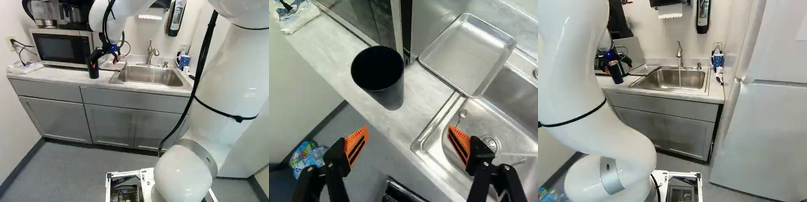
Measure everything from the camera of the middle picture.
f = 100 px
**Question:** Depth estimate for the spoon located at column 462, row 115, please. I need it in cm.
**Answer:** 51.4 cm

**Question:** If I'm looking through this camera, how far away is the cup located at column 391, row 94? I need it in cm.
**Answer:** 18.9 cm

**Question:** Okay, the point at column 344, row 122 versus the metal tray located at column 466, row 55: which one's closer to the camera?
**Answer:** The metal tray located at column 466, row 55

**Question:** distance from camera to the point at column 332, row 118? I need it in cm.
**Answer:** 121.5 cm

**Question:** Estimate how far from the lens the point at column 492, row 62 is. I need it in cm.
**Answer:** 36.0 cm

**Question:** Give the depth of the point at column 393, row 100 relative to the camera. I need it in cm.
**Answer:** 22.5 cm

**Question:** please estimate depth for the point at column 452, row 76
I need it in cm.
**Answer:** 34.7 cm

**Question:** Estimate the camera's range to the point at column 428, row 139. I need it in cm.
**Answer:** 29.3 cm

